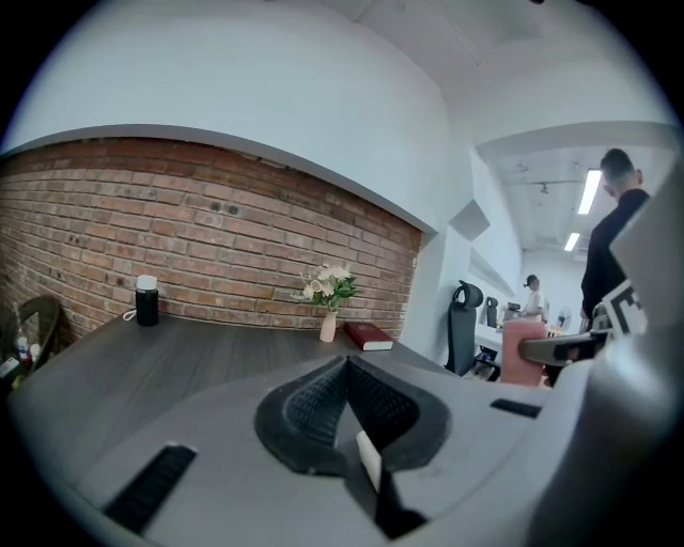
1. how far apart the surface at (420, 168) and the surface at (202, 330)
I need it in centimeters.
About 129.3 cm apart.
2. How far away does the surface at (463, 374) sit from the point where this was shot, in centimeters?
Its depth is about 79.7 cm.
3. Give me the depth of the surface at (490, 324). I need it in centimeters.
The depth is 187.6 cm.
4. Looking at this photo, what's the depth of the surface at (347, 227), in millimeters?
Looks like 768 mm.
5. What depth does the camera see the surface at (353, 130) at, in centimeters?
56.6 cm, roughly.
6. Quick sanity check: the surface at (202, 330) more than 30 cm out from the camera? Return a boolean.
true
